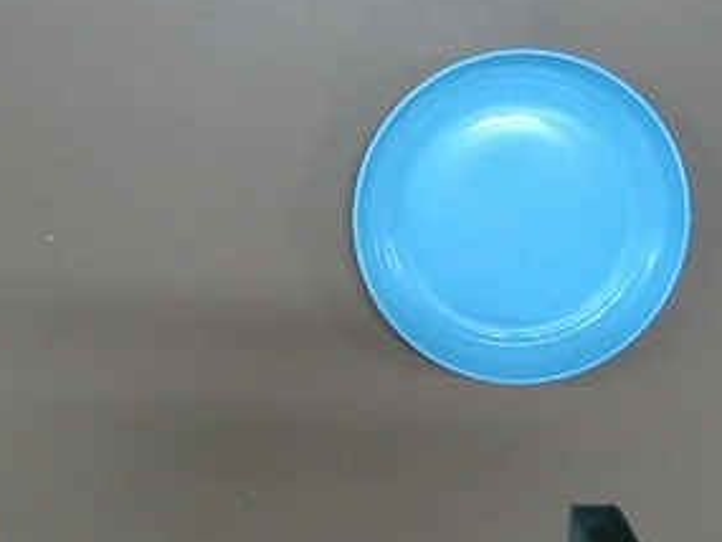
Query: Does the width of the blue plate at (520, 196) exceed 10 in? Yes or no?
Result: No.
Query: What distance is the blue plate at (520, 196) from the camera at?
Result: ~59 cm.
